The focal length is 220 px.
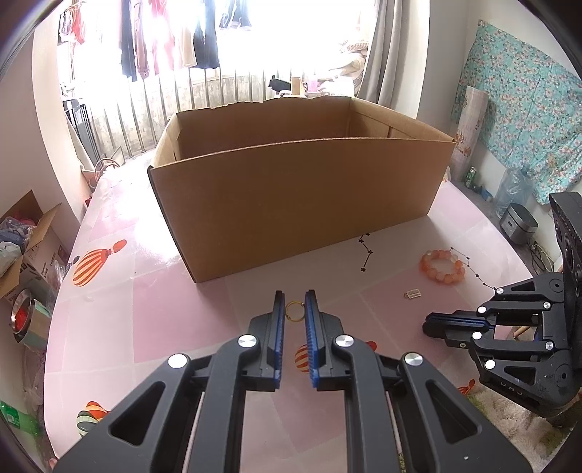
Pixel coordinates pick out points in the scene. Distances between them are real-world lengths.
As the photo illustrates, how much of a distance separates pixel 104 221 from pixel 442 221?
47.5 cm

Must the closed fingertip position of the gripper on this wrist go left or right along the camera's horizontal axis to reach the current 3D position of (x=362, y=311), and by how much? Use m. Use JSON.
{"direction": "right", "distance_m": 0.056}

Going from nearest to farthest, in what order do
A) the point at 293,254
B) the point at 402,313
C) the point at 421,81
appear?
the point at 402,313, the point at 293,254, the point at 421,81

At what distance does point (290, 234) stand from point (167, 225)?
0.309 feet

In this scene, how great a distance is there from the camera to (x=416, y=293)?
17.6 cm

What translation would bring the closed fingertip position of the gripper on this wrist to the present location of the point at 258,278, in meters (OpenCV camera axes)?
(-0.027, -0.006, 0.056)

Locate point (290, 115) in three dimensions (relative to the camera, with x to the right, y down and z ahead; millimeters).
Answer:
(-1, -191, 292)

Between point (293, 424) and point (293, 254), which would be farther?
point (293, 254)

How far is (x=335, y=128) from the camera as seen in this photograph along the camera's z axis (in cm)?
32.9

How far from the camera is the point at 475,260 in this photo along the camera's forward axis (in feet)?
0.666

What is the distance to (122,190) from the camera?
29.2 cm

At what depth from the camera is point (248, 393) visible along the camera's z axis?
11.9 centimetres

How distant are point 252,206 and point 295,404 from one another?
0.133m

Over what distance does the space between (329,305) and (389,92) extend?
1.552 m

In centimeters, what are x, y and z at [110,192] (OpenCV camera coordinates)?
(-32.1, -9.1, 29.2)

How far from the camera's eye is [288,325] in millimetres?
157

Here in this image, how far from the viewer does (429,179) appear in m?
0.201

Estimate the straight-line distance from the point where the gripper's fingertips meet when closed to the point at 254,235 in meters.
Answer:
0.060

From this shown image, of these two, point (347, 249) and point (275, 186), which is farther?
point (347, 249)

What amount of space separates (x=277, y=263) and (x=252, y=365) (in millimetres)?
132

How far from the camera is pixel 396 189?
0.627ft

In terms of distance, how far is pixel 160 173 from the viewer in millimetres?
103

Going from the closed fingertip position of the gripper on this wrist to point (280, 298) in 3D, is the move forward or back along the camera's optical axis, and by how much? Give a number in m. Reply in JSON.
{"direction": "back", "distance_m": 0.020}

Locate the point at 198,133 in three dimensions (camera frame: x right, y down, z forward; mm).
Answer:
(-126, -150, 259)

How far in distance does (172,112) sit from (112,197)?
1.784 meters

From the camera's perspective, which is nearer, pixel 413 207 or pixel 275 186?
pixel 275 186

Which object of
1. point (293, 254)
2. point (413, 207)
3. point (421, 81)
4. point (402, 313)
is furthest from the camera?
point (421, 81)
